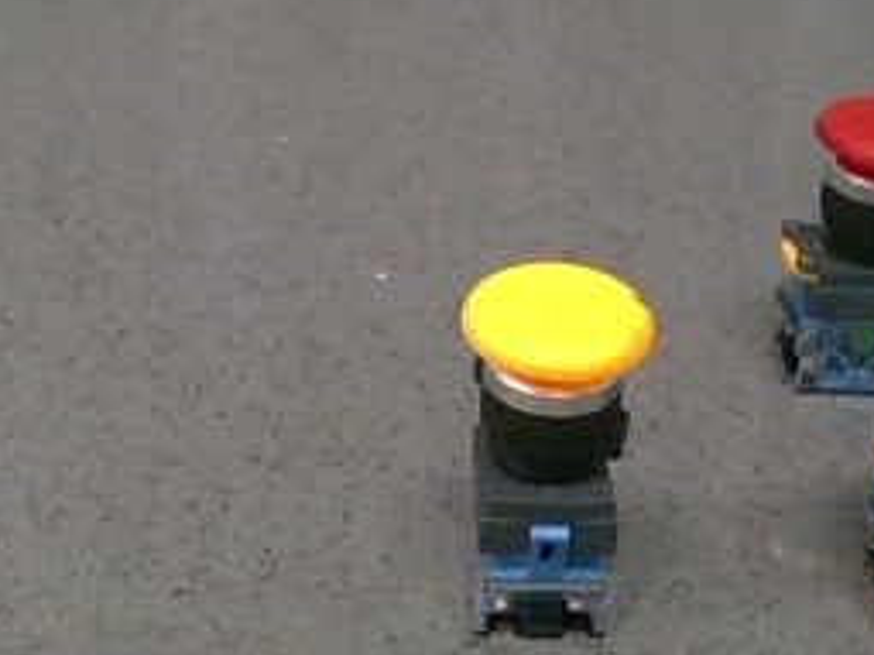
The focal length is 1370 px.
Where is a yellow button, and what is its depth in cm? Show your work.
Location: (556, 324)
Edge pixels: (468, 300), (649, 351)
Apparent span = √((649 - 468)² + (351 - 300)²) = 188 px
True span ≈ 3.7 cm
Distance from the camera = focal length · true span / apparent span = 1370 · 3.7 / 188 = 27.0 cm
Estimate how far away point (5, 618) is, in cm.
30.0
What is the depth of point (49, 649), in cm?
29.2
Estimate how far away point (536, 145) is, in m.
0.513
